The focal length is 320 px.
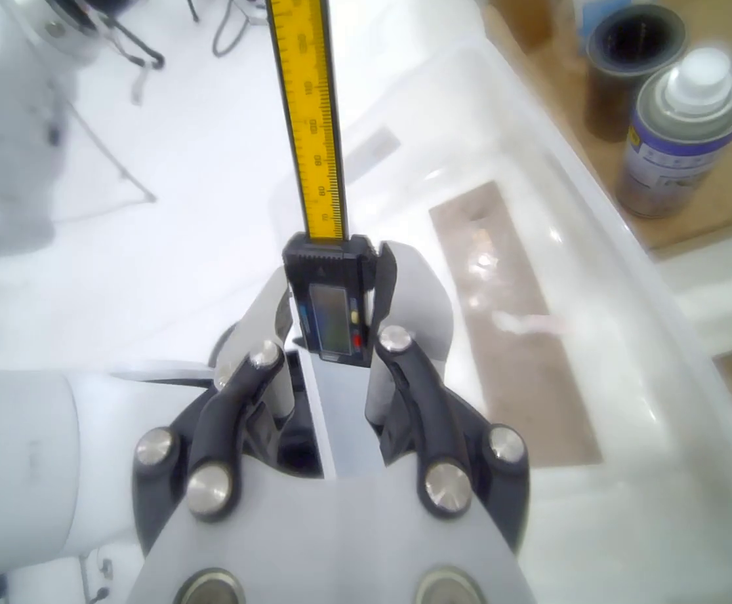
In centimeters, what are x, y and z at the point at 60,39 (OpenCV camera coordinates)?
(-20.9, -18.0, 16.9)

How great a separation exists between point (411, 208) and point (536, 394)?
7.30 inches

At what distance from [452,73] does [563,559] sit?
404 mm

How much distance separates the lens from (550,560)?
219 mm

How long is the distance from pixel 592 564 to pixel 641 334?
0.487 feet

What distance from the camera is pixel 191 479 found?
58 millimetres

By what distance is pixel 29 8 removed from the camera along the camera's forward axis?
0.481ft

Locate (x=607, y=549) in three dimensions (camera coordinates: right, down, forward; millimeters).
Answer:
(150, 154, 204)

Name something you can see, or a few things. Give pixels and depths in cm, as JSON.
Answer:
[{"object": "digital caliper", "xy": [313, 106], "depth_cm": 8.0}]

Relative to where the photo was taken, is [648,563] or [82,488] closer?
[648,563]

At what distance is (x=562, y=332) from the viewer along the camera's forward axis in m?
0.230

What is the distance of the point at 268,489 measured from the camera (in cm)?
6.1

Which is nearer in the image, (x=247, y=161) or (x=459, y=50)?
(x=459, y=50)

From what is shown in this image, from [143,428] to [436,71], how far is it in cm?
51.9

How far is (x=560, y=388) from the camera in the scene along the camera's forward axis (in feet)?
0.746

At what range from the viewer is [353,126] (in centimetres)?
35.9

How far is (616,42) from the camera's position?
17.4cm

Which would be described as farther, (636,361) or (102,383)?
(102,383)
